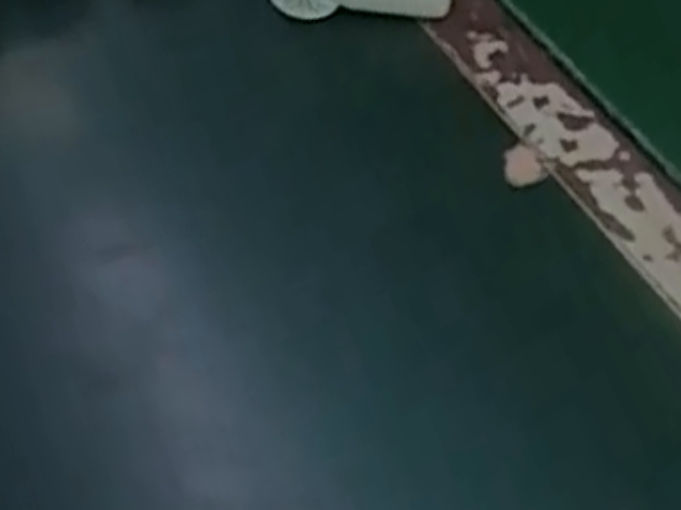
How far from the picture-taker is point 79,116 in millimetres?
634

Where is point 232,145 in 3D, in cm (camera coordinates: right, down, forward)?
(-6.2, -6.3, 63.0)

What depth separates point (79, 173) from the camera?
2.156 ft

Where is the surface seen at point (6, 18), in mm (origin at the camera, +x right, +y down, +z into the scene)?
(-182, -129, 604)

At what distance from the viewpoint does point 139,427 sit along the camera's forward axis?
2.669ft

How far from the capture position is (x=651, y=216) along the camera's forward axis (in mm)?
466

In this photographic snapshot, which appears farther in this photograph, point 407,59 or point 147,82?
point 147,82

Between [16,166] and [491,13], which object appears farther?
[16,166]

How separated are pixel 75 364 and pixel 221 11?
296 mm

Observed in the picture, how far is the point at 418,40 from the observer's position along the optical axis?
1.831ft

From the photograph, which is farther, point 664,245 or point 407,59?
point 407,59

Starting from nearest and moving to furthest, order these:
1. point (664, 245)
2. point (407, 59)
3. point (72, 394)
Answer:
1. point (664, 245)
2. point (407, 59)
3. point (72, 394)

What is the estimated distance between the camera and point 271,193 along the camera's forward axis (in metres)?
0.618

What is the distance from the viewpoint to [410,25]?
1.847ft

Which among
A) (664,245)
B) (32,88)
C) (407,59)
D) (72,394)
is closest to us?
(664,245)

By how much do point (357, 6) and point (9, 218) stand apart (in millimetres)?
255

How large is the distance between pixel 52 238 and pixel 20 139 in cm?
8.2

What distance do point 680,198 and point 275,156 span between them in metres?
0.239

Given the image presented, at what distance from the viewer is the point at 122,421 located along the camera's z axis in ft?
2.669

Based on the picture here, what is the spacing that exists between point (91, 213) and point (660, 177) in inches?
14.28

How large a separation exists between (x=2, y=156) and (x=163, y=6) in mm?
127

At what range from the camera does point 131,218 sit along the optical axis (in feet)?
2.272

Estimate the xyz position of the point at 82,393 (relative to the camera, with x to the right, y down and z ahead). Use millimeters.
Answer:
(-188, 101, 788)
